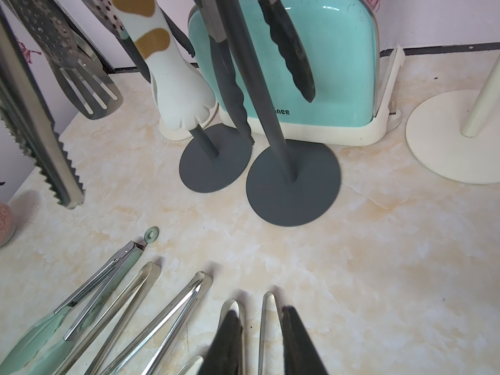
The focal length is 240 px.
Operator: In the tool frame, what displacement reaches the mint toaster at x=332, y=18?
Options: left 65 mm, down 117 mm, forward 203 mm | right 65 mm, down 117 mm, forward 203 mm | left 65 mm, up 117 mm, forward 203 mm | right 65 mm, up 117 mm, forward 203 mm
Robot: right 65 mm, up 117 mm, forward 203 mm
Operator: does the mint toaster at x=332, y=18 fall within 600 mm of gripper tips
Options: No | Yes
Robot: Yes
